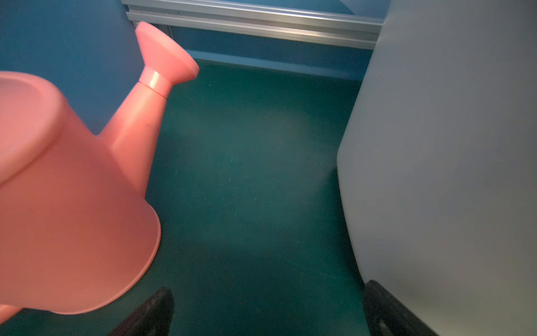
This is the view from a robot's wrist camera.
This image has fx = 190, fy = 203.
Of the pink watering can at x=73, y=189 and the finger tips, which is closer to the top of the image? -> The pink watering can at x=73, y=189 is closer to the top edge than the finger tips.
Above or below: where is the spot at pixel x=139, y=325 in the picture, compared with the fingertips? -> The spot at pixel x=139, y=325 appears below the fingertips in the picture.
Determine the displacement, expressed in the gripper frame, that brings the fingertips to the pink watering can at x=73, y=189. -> Travel 8.6 centimeters left, 4.8 centimeters up and 1.6 centimeters forward.
